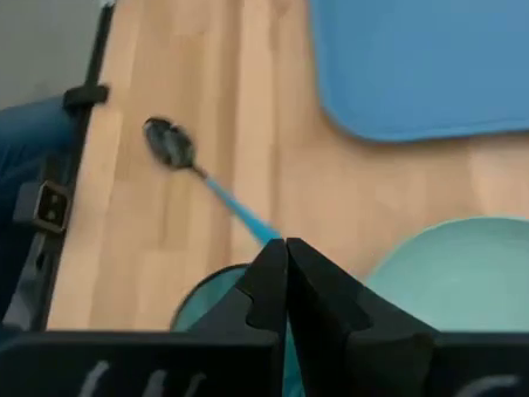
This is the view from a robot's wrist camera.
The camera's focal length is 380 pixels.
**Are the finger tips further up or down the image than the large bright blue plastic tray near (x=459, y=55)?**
down

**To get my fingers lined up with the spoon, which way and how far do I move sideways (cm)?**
left 9.0

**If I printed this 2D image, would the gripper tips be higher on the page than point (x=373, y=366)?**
yes

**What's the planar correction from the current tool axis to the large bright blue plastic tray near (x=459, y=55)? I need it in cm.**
right 21.6 / up 4.6

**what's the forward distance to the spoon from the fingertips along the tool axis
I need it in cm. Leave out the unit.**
28.2

